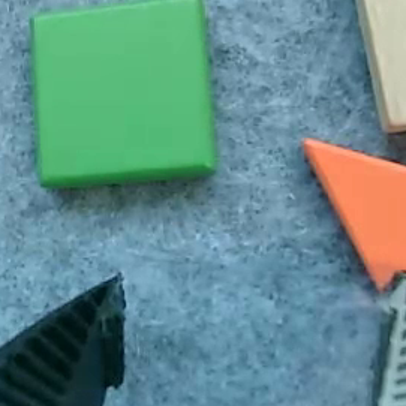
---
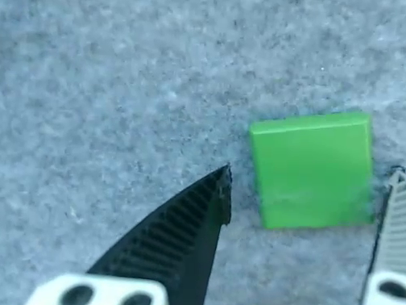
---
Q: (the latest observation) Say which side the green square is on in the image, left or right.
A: right
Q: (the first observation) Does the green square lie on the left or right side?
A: left
